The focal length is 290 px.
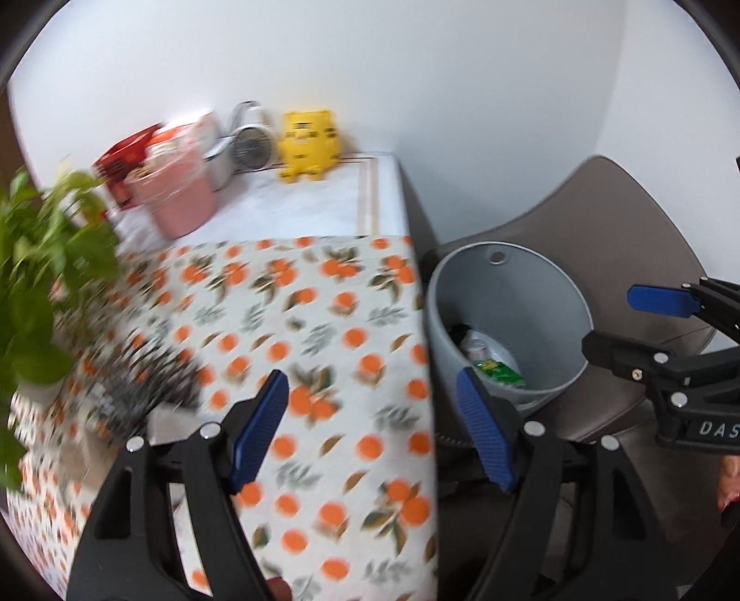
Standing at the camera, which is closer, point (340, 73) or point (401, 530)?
point (401, 530)

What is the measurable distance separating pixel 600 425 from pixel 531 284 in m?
0.244

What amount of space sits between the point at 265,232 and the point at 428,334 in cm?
26.3

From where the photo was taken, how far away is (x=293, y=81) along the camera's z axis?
1.330 feet

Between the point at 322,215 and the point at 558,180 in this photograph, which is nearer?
the point at 322,215

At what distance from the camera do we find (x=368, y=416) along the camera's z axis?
0.227 m

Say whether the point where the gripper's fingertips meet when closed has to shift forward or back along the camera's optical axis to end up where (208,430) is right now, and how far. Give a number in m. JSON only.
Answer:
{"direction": "back", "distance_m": 0.059}

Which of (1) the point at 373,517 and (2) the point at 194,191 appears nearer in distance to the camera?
(1) the point at 373,517

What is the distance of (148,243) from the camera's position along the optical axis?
0.383 m

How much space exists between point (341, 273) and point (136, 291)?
31.6cm

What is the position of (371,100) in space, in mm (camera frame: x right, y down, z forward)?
(0, -386, 448)

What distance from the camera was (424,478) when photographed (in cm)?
19.3

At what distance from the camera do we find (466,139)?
1.664 feet

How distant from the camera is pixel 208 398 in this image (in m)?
0.232

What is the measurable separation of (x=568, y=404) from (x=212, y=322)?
49.4 centimetres

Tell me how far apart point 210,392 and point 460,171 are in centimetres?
62.1

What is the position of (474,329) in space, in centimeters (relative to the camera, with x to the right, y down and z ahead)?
(21.3, 6.0, 55.8)

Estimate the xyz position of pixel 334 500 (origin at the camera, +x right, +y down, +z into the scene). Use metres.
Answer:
(-0.029, 0.158, 0.182)

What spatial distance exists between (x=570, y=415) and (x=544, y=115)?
1.928 ft

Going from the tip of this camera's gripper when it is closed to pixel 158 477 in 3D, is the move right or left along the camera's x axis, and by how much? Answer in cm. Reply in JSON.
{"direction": "left", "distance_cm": 6.7}

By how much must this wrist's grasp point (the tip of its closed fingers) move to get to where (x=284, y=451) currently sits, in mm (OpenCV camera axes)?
(-73, 93, 76)

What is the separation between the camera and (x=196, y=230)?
1.284 feet

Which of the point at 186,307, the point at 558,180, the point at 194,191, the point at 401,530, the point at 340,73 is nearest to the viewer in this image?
the point at 401,530

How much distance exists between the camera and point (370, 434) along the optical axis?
0.217m

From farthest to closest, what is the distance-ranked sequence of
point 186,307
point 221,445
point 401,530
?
1. point 186,307
2. point 401,530
3. point 221,445

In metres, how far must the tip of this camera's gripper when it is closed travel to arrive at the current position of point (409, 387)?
0.124

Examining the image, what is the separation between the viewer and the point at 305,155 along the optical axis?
0.438 meters
